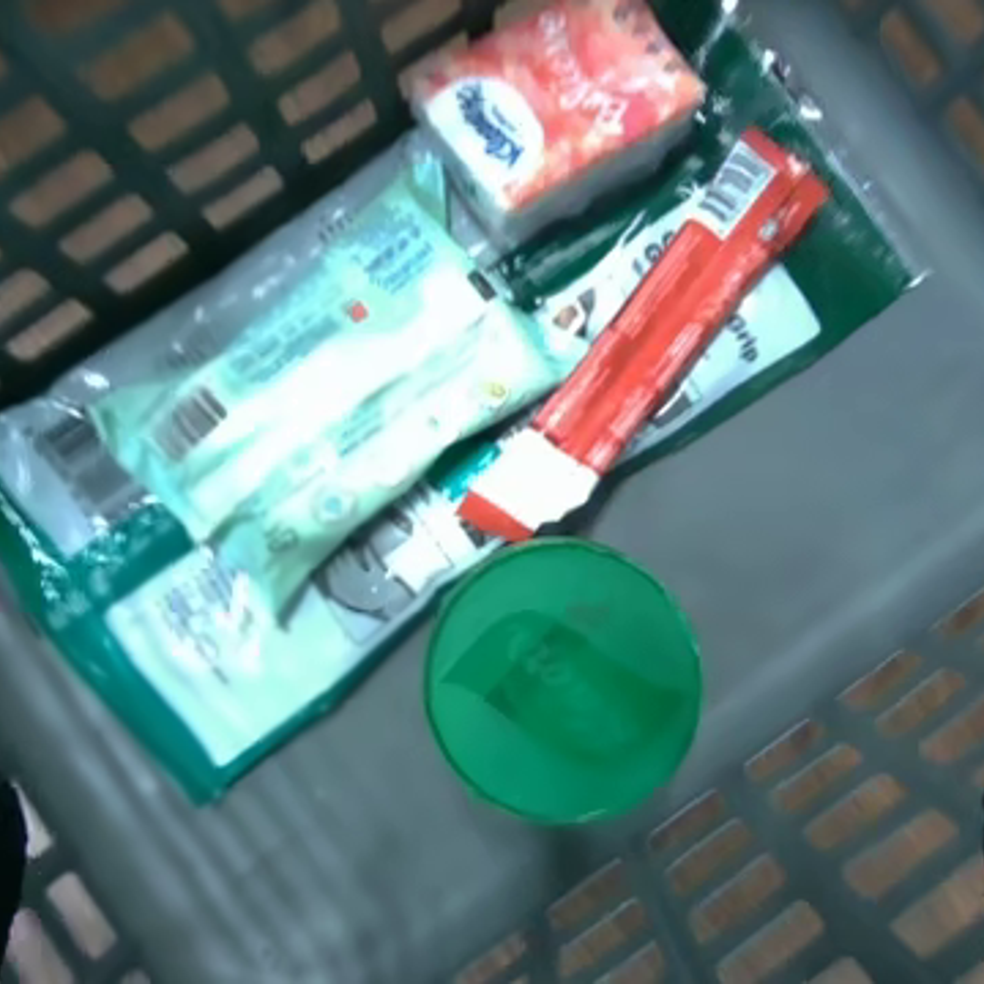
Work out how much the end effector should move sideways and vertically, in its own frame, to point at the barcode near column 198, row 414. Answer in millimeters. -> 95 millimeters to the left / 21 millimeters down
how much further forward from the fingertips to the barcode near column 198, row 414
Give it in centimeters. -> 17.1 centimeters
